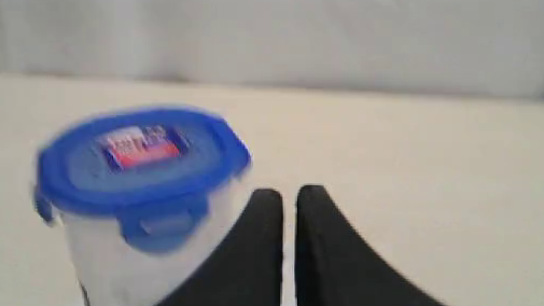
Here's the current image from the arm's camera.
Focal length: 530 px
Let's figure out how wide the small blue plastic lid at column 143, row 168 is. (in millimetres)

roughly 72 mm

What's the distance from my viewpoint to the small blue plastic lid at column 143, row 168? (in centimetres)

roughly 21.1 cm

